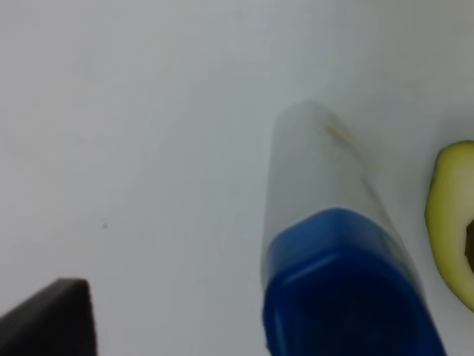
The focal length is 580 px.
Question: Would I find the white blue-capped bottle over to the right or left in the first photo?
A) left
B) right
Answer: B

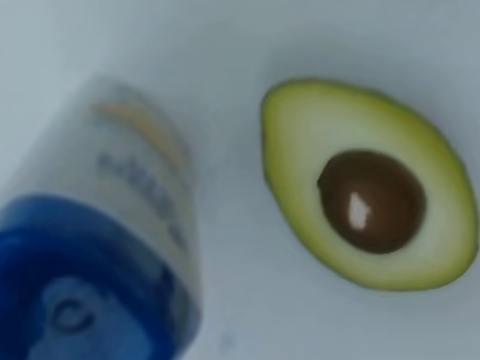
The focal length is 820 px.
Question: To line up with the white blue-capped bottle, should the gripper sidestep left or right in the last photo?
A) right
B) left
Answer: B

